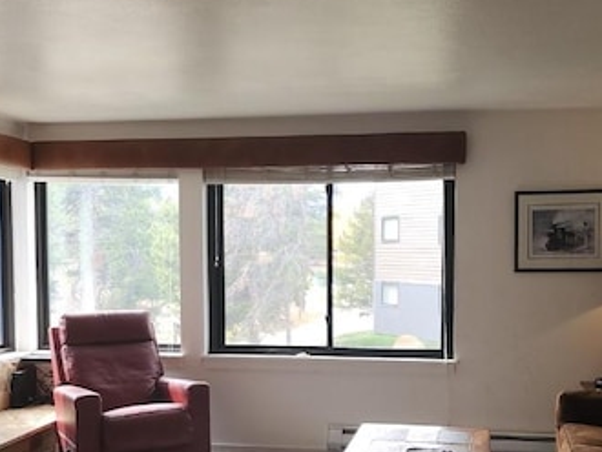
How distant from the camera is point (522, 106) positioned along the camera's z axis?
16.4 feet

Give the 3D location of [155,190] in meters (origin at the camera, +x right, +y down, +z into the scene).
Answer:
(-1.05, -0.25, 5.71)

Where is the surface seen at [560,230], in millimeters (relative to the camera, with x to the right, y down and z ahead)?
(1680, 33, 5032)

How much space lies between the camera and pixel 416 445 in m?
3.64

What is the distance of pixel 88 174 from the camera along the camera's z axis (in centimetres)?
567

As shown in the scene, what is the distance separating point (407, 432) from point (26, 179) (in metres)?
3.42

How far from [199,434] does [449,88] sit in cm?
253

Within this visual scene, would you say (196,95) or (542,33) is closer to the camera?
(542,33)

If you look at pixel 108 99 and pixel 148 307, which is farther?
pixel 148 307

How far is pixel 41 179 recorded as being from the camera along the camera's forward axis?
5762mm

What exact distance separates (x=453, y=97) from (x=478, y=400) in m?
1.97

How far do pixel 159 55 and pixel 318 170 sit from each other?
1.90m

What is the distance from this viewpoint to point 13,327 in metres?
5.58

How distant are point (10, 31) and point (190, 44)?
29.0 inches

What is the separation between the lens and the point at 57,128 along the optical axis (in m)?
5.69

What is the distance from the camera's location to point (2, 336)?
5586 millimetres

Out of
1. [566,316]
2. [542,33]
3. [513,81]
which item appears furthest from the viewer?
[566,316]

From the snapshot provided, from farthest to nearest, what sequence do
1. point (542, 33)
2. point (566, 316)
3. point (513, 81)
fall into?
point (566, 316) → point (513, 81) → point (542, 33)

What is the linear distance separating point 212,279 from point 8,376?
1.54 m

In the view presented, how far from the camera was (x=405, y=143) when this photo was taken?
515 centimetres

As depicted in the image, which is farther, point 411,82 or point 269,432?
point 269,432

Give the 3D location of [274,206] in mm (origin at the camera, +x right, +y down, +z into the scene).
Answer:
(-186, -130, 5564)

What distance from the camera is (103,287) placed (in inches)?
228
